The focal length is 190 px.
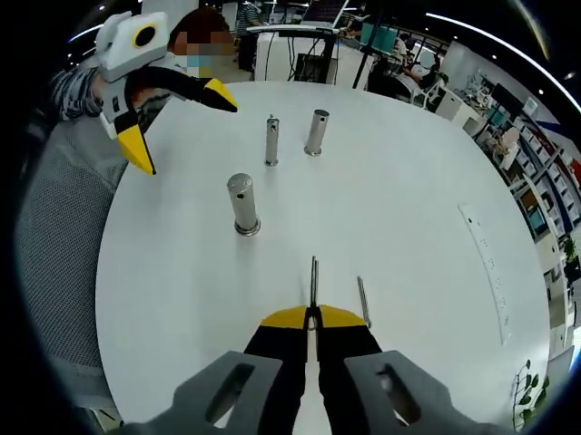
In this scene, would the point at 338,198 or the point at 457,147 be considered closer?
the point at 338,198

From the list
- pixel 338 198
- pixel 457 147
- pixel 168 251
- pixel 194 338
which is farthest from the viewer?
pixel 457 147

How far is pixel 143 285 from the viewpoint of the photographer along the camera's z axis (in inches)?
5.42

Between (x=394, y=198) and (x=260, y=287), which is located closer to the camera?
(x=260, y=287)

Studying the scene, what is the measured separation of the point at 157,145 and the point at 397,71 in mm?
2655

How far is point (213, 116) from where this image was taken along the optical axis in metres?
0.29

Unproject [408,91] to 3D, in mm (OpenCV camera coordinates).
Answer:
(1220, -1516, 1593)

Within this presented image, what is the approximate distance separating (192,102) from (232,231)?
1.178 feet

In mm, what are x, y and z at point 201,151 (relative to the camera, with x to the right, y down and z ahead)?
(-148, -102, 240)

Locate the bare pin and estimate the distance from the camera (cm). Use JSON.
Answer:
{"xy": [242, 204], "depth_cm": 14.7}

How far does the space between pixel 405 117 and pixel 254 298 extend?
574mm

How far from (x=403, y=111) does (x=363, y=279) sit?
1.819 ft

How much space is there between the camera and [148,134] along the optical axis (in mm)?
251

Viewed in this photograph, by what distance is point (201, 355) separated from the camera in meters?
0.12

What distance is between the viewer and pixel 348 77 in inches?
60.85

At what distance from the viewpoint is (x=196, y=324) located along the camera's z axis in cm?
13.4

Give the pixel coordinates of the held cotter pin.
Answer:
(313, 282)

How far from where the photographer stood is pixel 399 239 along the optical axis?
215 millimetres

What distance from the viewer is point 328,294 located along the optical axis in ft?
0.56
